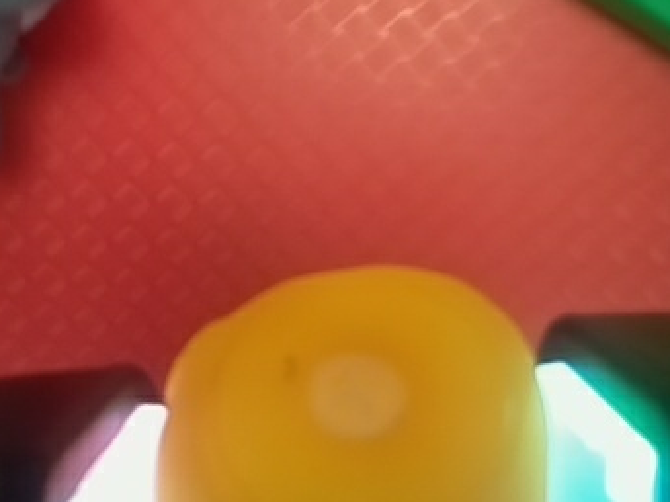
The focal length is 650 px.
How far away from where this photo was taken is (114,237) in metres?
0.174

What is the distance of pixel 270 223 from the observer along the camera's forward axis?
0.173m

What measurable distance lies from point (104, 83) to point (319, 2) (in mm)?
60

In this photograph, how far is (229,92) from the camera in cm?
16.6

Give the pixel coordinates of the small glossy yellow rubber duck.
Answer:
(350, 460)

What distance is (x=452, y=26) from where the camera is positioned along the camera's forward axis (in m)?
0.163

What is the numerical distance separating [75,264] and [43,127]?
3.7 cm

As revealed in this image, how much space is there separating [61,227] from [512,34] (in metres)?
0.131

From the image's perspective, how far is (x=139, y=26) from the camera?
162mm

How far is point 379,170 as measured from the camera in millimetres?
170

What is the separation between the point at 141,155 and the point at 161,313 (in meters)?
0.043

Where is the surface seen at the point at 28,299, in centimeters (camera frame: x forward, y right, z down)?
(17.7, -8.4, 1.4)

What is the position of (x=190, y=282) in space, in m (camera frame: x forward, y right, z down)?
(0.176, -0.039, 0.009)

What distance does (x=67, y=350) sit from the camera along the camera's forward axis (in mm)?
180

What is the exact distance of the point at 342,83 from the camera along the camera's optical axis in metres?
0.166
